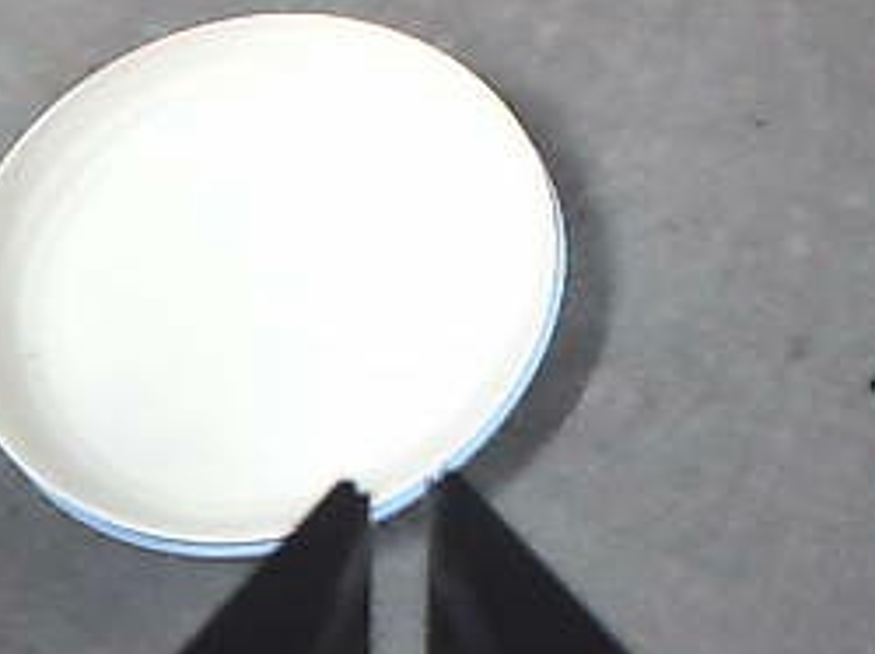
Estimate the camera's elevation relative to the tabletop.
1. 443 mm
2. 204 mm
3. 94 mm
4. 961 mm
1. 443 mm
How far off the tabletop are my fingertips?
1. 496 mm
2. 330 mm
2. 330 mm
